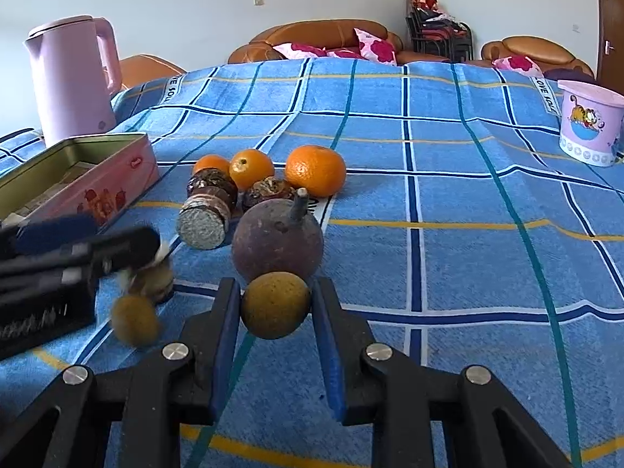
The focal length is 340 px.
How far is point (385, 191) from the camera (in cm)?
25.2
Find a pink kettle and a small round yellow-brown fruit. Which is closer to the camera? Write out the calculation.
Pink kettle: pixel (70, 52), depth ~ 41.7 cm
Small round yellow-brown fruit: pixel (276, 301), depth ~ 11.3 cm
Depths: 11.3 < 41.7
Answer: small round yellow-brown fruit
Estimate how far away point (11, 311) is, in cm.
7.1
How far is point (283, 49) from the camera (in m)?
2.361
